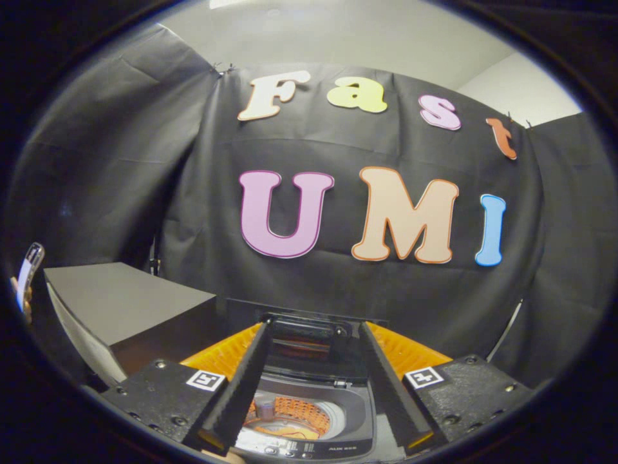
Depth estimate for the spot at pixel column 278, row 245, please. I'd say 64.0 cm.
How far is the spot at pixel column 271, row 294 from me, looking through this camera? The camera is 64.7 cm from the spot at pixel column 271, row 294.
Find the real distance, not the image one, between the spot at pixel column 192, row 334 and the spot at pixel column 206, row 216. approx 47.6 cm
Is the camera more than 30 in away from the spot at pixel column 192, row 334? No
